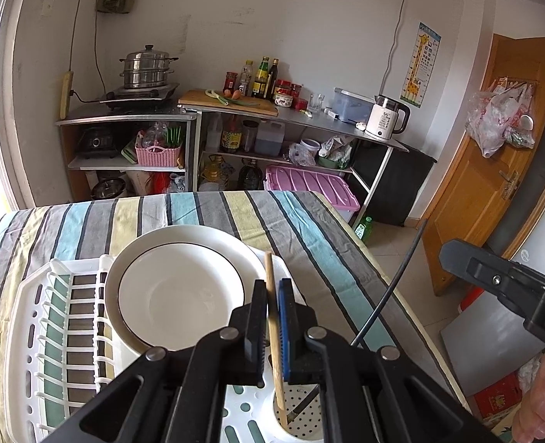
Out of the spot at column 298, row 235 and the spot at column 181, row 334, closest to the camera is the spot at column 181, row 334.
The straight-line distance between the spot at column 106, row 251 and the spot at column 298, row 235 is 0.31 meters.
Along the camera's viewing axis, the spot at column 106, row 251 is 0.28 meters out.
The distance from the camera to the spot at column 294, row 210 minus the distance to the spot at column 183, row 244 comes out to 0.22 meters.
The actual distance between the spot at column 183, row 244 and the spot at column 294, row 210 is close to 0.27 meters.
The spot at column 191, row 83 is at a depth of 1.17 meters.
